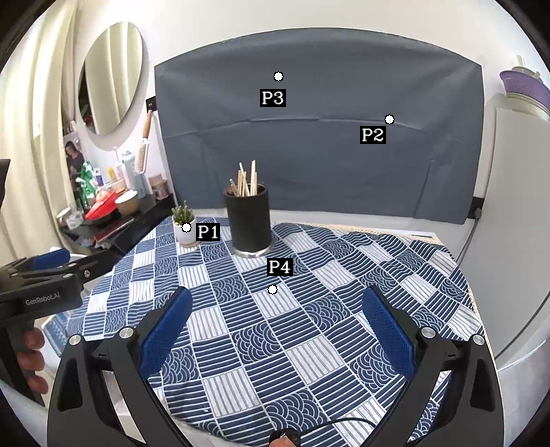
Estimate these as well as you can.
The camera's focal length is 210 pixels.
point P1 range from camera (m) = 0.559
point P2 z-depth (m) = 0.489
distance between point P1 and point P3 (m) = 0.513
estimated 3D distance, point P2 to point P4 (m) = 0.565
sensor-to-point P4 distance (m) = 0.440
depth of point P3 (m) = 0.502
